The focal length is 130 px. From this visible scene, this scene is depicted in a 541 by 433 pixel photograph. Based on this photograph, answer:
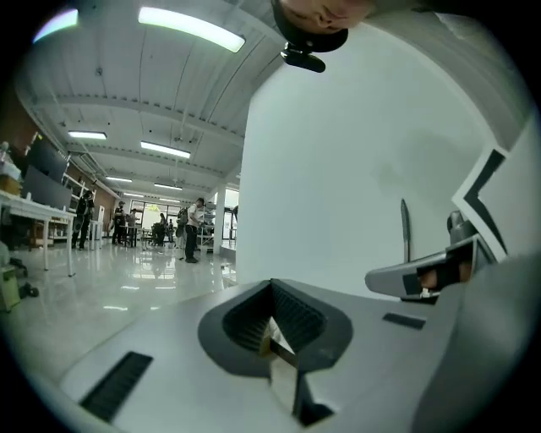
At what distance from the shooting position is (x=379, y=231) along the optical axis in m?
0.311

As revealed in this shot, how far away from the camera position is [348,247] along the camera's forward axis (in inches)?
14.87

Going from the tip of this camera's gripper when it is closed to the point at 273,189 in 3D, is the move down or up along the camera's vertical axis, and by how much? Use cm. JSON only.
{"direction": "up", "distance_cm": 20.3}

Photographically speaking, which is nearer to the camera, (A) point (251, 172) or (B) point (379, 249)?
(B) point (379, 249)

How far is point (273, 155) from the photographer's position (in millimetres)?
761

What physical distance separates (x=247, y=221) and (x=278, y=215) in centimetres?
31.2

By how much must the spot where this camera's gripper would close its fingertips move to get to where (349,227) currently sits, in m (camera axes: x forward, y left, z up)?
(0.277, -0.253, 0.017)

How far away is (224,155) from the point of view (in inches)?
133.85

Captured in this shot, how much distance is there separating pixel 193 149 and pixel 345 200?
3.930 m

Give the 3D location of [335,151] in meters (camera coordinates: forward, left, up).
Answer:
(0.452, -0.258, 0.260)

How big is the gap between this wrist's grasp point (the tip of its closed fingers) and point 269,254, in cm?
57.9

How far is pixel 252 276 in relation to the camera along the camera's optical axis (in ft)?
2.485

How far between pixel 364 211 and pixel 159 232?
6293 mm

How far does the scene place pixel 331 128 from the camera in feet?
1.538

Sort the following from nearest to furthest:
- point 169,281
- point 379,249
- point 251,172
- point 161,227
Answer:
point 379,249
point 251,172
point 169,281
point 161,227

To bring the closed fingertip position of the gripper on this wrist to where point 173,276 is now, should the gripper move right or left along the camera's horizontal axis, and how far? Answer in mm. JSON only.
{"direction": "left", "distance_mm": 1657}

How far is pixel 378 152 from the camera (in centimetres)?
32.7

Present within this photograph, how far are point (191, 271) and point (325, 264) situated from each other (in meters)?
2.563

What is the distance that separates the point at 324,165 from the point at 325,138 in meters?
0.136

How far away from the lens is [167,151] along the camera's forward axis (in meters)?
2.296

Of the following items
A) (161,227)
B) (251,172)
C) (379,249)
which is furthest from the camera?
(161,227)

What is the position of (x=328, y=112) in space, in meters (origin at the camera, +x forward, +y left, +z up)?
(0.485, -0.275, 0.498)

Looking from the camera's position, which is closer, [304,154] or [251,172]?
[304,154]

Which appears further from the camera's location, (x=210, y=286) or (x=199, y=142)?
(x=199, y=142)

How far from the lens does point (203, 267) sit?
246.2 cm

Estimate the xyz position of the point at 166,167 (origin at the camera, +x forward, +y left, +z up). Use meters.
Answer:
(3.577, 3.683, 1.697)

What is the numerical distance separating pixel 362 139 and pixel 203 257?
408.0 cm
